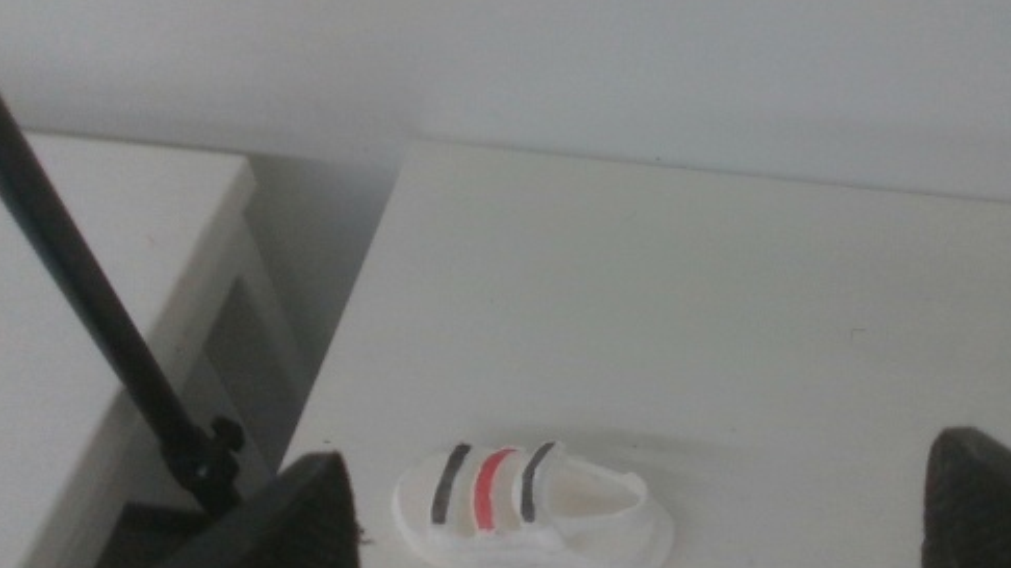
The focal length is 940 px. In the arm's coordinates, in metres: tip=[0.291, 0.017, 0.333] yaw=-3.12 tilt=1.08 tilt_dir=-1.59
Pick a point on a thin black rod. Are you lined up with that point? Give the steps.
Thin black rod: at (82, 269)
Spot straight below the gripper: below the picture
Gap right in the picture ≈ -0.219 m
Gap up in the picture ≈ 0.213 m
Picture right, in the arm's axes = (cos(yaw), sin(yaw)) = (cos(-3.12), sin(-3.12)) = (-1.000, -0.022)
Picture up, in the arm's axes = (-sin(yaw), cos(yaw)) = (0.022, -1.000)
Move = gap right * picture right + gap up * picture up = -0.219 * (-1.000, -0.022) + 0.213 * (0.022, -1.000) = (0.224, -0.208) m
Target = tip + move = (0.291, 0.017) + (0.224, -0.208) = (0.515, -0.191) m
Length of the move = sqrt(0.224^2 + (-0.208)^2) = 0.306 m
Lined up (within 0.02 m)? 0.306 >= 0.02, so no
